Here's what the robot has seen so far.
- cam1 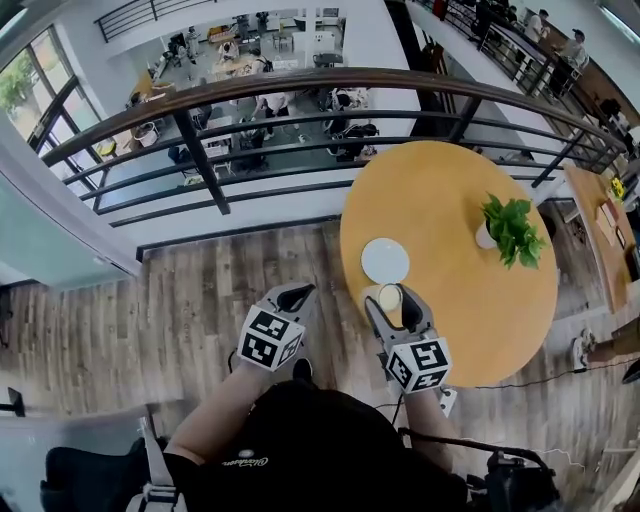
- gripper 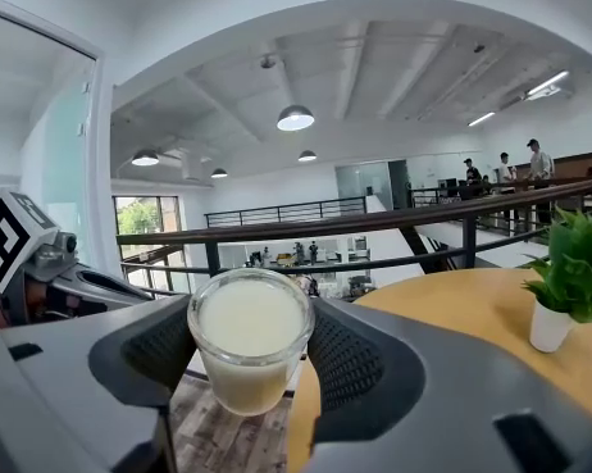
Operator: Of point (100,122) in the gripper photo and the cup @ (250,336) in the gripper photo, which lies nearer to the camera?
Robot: The cup @ (250,336) in the gripper photo
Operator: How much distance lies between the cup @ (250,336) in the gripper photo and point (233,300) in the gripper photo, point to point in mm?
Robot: Approx. 18 mm
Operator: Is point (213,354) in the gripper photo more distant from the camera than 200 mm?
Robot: Nope
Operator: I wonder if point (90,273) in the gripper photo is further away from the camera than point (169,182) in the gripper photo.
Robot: Nope
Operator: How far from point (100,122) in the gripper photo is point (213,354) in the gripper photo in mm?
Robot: Approx. 1583 mm
